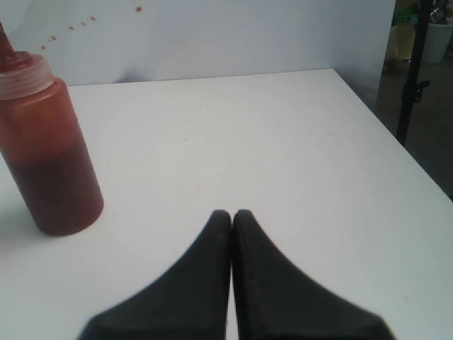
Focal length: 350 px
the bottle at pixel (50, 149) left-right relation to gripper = left
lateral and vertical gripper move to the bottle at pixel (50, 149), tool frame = 15.6 centimetres left, then 3.1 centimetres down
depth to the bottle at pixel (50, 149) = 31.4 centimetres
